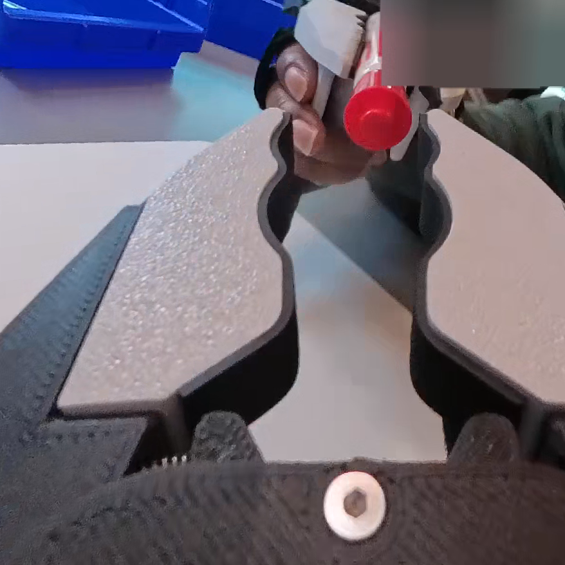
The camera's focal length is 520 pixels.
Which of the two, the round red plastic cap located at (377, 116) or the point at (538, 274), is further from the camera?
round red plastic cap located at (377, 116)
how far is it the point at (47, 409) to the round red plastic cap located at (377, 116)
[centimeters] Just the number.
9.7
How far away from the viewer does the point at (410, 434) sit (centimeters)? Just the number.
25.8
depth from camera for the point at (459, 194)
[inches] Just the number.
3.6
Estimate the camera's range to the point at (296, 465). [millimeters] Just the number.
60
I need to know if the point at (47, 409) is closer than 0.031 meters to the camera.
No
